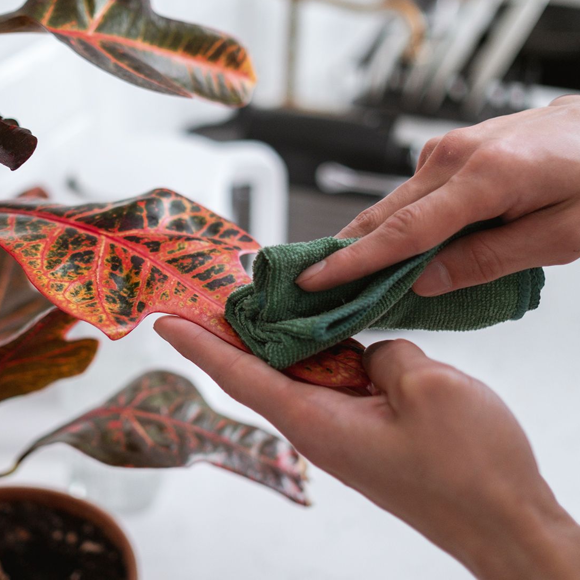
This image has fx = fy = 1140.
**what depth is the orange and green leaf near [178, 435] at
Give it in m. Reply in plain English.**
0.576 meters.

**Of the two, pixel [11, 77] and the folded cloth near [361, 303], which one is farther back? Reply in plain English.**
pixel [11, 77]

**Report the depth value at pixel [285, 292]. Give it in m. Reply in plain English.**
Depth: 0.464 meters.

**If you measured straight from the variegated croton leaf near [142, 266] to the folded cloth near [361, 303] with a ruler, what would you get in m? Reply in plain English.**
0.094 meters

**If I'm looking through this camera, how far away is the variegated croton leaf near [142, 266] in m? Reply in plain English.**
Roughly 0.486 meters.

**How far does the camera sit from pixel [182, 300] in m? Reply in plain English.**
I'd estimate 0.473 meters.

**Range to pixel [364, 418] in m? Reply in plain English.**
0.446 meters or so.

